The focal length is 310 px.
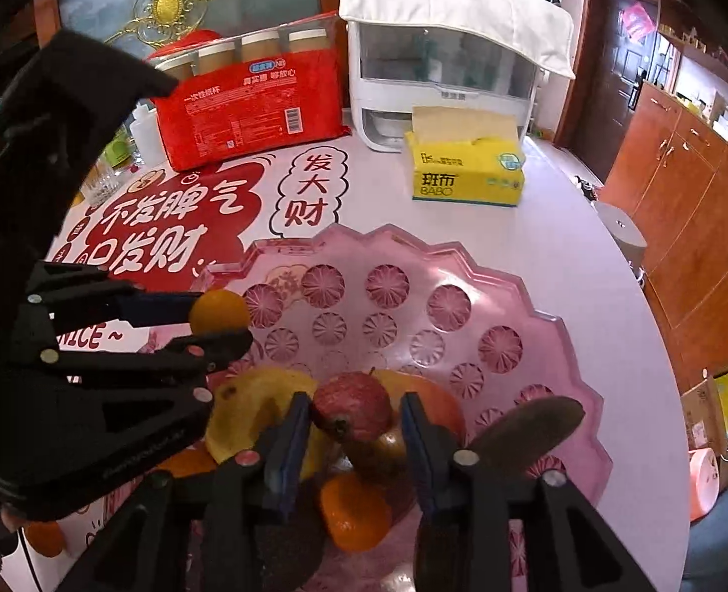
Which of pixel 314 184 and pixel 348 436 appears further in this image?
pixel 314 184

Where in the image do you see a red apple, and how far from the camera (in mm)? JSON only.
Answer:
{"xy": [354, 411], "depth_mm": 105}

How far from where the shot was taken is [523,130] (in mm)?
342

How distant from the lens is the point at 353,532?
0.364 ft

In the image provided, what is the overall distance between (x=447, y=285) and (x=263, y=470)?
155 millimetres

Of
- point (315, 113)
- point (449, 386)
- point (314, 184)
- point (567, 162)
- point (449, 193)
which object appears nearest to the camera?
point (449, 386)

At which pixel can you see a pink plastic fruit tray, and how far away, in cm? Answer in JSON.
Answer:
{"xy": [453, 296], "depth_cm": 18.9}

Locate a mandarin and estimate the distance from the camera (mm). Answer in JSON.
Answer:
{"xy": [354, 515], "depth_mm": 115}

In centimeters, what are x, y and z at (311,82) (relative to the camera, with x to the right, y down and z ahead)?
(-7.1, -30.7, 35.3)

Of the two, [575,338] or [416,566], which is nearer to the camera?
[416,566]

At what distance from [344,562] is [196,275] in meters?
0.274

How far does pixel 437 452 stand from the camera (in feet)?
0.259

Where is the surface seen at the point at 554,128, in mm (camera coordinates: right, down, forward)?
(1855, -1678, 2218)

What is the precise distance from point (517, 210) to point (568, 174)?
2.299 m

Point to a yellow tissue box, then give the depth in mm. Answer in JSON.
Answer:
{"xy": [468, 171], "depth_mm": 296}

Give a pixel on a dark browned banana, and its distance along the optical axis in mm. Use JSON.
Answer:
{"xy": [528, 431], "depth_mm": 117}

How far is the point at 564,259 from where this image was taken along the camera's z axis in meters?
0.282

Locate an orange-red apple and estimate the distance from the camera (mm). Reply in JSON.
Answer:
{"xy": [433, 396], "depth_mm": 135}

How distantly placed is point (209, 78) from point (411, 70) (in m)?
0.271

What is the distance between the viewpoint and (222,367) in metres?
0.127

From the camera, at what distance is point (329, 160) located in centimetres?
39.3

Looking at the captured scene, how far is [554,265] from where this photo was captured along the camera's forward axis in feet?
0.906

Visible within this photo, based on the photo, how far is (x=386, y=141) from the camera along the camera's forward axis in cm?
39.3
